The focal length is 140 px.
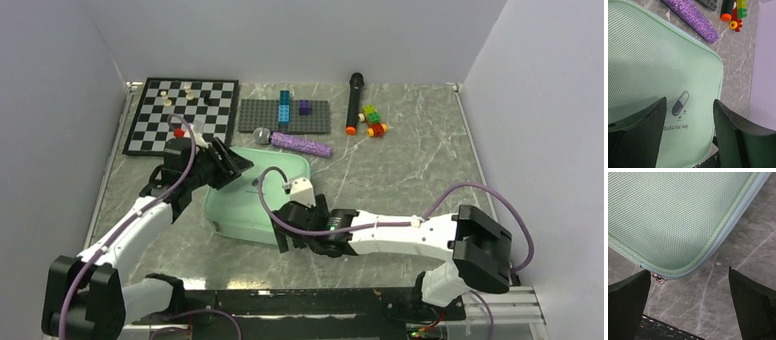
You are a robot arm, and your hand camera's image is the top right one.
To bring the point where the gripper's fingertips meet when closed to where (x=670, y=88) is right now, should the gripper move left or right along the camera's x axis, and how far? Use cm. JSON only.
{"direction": "left", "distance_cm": 2.6}

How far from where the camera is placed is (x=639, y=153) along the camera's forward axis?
0.260 feet

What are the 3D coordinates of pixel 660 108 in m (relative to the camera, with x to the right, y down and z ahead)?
(-0.028, 0.022, 0.123)

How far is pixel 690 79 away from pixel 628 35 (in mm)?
104

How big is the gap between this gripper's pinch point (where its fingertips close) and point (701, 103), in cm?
9.0

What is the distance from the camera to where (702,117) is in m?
0.241

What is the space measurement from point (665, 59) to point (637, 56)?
0.122 ft

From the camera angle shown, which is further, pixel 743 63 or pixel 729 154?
pixel 743 63

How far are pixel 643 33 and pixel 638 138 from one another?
11.7cm

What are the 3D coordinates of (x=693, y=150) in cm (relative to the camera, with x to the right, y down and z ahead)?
(0.3, 11.6, 23.6)

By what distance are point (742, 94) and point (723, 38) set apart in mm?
319

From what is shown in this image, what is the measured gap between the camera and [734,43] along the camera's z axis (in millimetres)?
544

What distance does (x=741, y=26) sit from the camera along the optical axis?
0.499m

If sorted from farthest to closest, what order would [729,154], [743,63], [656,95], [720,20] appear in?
[743,63] > [720,20] > [656,95] > [729,154]

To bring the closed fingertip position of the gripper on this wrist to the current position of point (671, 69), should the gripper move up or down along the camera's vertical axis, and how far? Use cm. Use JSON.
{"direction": "up", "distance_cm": 3.8}

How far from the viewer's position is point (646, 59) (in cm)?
15.6

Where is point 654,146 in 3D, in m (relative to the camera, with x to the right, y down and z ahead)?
(-0.030, 0.049, 0.107)

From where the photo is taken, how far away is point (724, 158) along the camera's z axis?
0.091 m

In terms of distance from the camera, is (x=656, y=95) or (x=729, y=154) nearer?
(x=729, y=154)

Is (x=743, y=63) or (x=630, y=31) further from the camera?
(x=743, y=63)

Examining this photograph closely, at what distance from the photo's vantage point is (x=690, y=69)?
211 mm

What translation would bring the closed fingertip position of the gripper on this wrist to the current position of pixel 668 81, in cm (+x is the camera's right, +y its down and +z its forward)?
(-2.8, -2.3, 3.1)

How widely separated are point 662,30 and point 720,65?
15.0 centimetres

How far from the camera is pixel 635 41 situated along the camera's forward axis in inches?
5.76

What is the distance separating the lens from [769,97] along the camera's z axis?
2.389 feet

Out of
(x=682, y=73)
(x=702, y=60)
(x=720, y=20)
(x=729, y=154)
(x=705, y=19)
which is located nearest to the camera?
(x=729, y=154)

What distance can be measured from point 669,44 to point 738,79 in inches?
19.51
